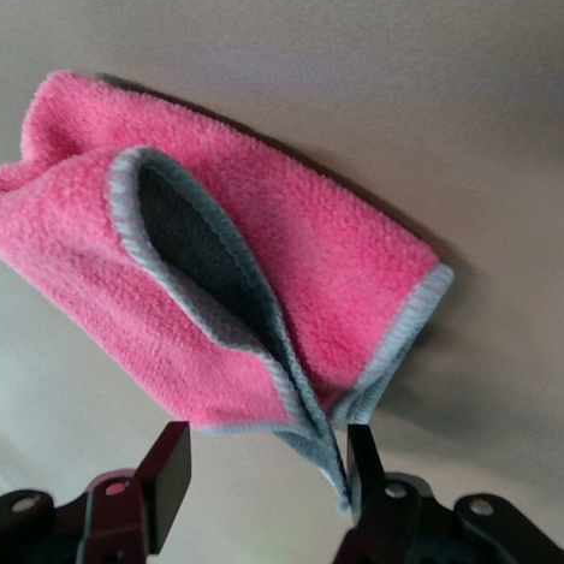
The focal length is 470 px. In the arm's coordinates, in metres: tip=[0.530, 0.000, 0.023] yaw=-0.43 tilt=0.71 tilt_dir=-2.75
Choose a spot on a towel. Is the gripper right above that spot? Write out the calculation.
Towel: at (262, 300)
Going straight down, the gripper lands at: (305, 397)
Error right in the picture: about -0.001 m
Error up in the picture: about 0.062 m
Picture right, in the arm's axes = (cos(yaw), sin(yaw)) = (cos(-0.43), sin(-0.43)) = (0.909, -0.417)
Picture up, in the arm's axes = (-sin(yaw), cos(yaw)) = (0.417, 0.909)
Move = error right * picture right + error up * picture up = -0.001 * (0.909, -0.417) + 0.062 * (0.417, 0.909) = (0.025, 0.057) m
Goal = tip + move = (0.530, 0.000) + (0.025, 0.057) = (0.555, 0.057) m
Length of the move = sqrt(0.025^2 + 0.057^2) = 0.062 m
Lined up (within 0.02 m)? 0.062 >= 0.02, so no
